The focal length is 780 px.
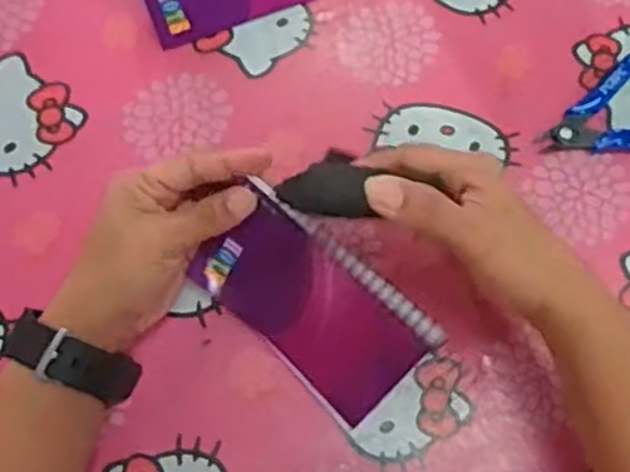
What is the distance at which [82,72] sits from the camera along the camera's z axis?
51.7 cm

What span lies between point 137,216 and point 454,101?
8.65 inches

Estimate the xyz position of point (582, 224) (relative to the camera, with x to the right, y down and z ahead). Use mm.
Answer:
(165, -7, 471)

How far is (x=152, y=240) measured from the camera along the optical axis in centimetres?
40.6

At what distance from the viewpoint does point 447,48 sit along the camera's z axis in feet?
1.680

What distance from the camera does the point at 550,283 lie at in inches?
13.24

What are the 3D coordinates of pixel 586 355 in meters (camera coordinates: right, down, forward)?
(0.121, 0.054, 0.343)

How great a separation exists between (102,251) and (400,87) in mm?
218

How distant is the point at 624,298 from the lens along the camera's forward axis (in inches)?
17.94

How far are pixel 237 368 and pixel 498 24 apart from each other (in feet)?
0.928

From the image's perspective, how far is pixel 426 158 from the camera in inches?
15.25

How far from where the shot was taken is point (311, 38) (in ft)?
1.706

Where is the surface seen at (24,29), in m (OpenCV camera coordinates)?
(-0.192, -0.137, 0.529)

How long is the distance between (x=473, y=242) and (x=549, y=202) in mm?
159

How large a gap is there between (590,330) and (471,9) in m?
0.269

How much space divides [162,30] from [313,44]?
0.098 metres

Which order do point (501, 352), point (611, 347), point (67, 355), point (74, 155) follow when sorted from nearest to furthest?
point (611, 347) → point (67, 355) → point (501, 352) → point (74, 155)

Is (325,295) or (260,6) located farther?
(260,6)

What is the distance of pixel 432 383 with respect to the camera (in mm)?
445

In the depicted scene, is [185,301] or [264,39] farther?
[264,39]

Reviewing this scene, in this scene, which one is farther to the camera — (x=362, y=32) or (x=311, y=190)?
(x=362, y=32)

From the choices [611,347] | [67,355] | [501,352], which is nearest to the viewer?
[611,347]

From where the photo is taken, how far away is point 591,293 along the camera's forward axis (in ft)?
1.097
